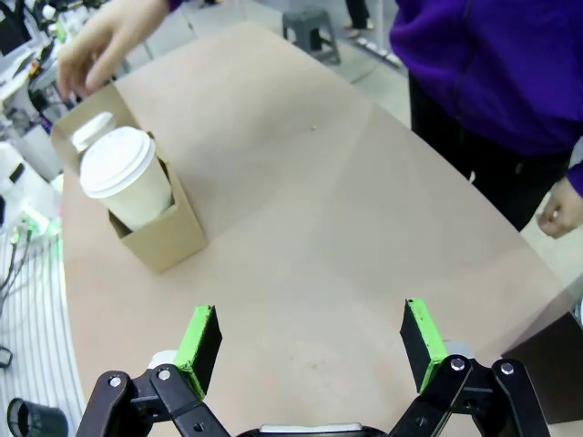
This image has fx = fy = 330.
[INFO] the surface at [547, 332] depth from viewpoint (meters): 0.205
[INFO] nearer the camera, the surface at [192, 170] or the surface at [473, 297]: surface at [473, 297]
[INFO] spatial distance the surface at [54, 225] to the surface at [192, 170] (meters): 0.500
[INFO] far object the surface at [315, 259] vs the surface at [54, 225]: surface at [54, 225]
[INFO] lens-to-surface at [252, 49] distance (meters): 0.726
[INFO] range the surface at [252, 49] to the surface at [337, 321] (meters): 0.667
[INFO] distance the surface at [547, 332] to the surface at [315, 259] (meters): 0.267
